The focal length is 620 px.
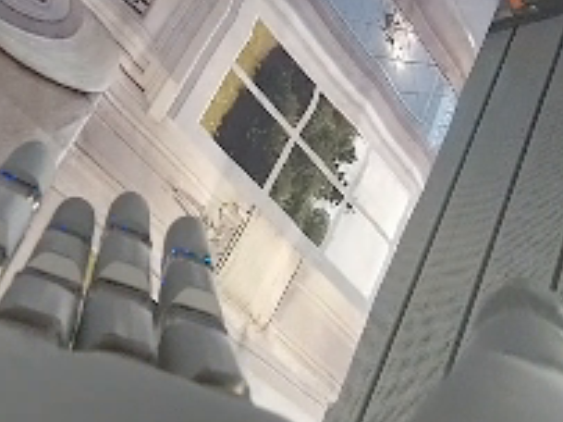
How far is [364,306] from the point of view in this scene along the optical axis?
89.3cm

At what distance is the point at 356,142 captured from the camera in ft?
2.843

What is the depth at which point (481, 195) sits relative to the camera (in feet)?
5.438

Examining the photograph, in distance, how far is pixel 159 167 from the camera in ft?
2.247

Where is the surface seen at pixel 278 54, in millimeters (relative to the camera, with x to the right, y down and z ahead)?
(-7, -184, 786)

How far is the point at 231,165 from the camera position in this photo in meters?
0.749

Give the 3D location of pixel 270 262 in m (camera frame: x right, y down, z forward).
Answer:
(-0.017, 0.061, 0.791)

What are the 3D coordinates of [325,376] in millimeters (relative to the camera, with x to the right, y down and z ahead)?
(58, 211, 859)

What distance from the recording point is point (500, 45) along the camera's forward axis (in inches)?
74.91

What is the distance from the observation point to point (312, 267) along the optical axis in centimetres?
83.5

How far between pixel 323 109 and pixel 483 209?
3.045 feet

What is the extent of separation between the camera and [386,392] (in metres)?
1.488

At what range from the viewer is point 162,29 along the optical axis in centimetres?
68.2

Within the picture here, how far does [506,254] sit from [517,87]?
51.2cm

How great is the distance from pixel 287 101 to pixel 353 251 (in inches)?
8.70
